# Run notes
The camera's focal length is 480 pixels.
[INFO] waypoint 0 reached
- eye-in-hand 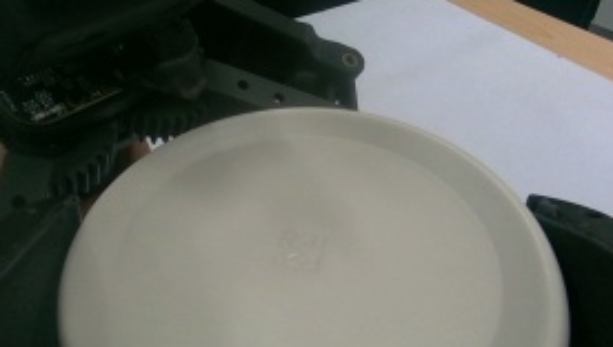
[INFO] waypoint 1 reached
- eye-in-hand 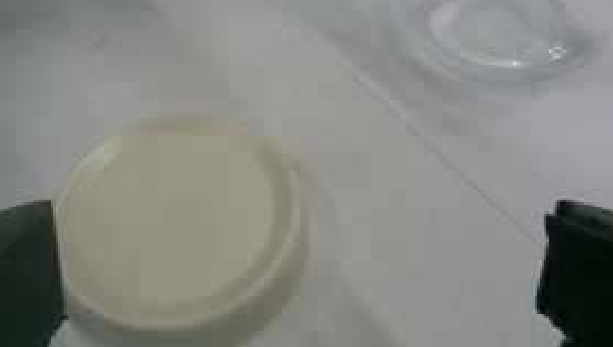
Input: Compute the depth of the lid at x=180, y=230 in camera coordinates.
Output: That's 14.6 cm.
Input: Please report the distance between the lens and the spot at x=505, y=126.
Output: Roughly 19.7 cm from the viewpoint.
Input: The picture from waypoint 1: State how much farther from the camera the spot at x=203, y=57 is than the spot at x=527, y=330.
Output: By about 6.9 cm.
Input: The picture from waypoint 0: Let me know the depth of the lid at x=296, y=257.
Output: Somewhere near 7.5 cm.
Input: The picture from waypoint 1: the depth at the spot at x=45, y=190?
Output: 17.5 cm from the camera.
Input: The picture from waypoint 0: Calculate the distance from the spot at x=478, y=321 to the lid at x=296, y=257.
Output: Close to 2.7 cm.
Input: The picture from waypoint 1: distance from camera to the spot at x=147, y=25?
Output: Its depth is about 23.2 cm.
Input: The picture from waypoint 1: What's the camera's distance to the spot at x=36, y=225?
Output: 7.2 cm or so.
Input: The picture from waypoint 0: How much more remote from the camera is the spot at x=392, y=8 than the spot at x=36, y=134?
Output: Approximately 45.3 cm.
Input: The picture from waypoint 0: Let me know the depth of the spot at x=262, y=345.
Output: The depth is 6.4 cm.
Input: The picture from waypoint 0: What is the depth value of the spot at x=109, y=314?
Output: Roughly 6.6 cm from the viewpoint.
